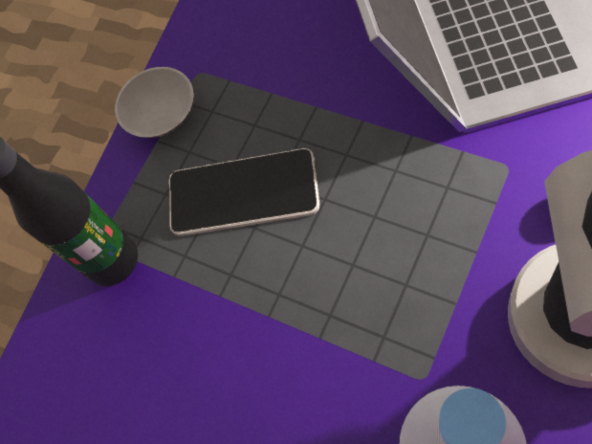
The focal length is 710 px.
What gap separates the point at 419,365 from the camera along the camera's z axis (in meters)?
0.640

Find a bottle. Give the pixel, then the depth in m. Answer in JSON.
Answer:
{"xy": [462, 432], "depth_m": 0.327}

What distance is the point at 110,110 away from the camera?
1.869 m

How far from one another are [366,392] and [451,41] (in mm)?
382

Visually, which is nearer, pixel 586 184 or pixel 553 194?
pixel 586 184

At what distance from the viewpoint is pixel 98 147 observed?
5.995ft

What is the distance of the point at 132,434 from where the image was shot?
659 mm

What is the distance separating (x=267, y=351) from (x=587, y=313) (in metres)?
0.317

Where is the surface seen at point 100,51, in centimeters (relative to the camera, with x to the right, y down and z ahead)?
(-54.4, -47.5, 195.9)

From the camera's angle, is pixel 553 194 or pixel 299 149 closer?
pixel 553 194

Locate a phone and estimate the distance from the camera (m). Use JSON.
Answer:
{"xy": [243, 192], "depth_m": 0.734}

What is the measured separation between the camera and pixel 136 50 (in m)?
1.938

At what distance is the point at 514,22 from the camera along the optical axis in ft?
2.480

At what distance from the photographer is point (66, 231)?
23.98 inches

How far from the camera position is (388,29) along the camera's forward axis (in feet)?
1.962

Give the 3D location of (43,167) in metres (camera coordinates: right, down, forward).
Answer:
(-0.660, -0.141, 1.832)

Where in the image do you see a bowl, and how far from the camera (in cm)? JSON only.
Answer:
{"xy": [154, 102], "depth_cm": 80.6}

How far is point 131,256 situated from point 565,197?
0.429 metres

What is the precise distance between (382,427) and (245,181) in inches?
11.13
